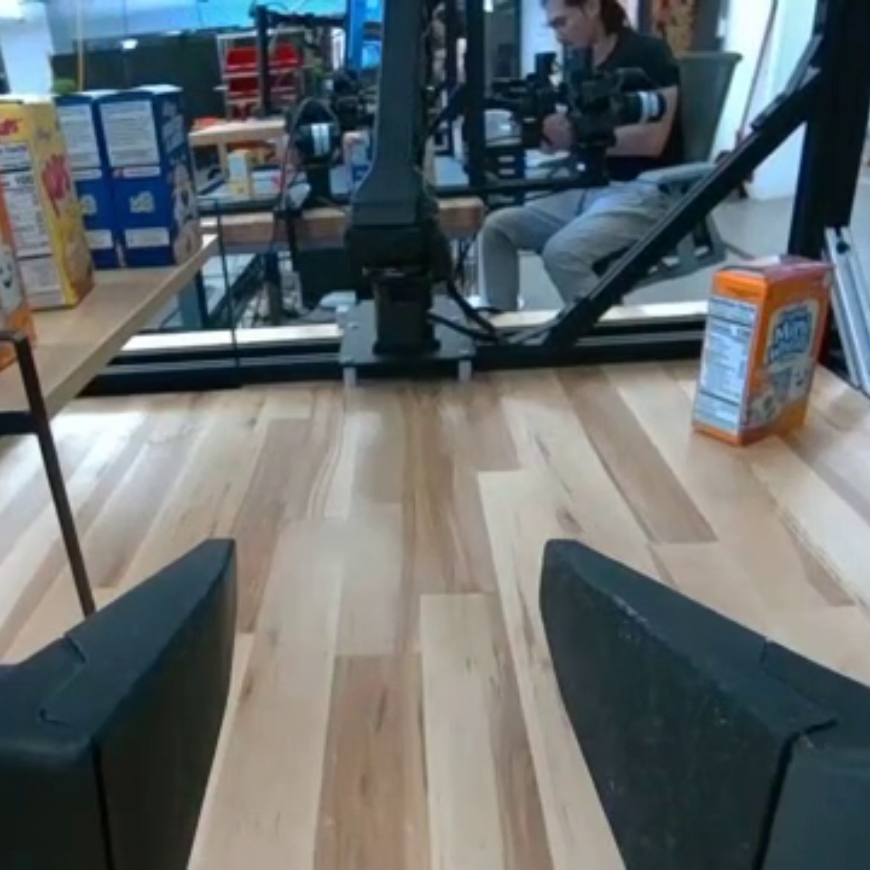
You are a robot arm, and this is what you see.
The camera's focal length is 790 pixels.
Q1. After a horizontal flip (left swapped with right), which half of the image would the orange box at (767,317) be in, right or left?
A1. left

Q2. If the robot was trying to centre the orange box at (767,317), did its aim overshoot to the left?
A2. yes

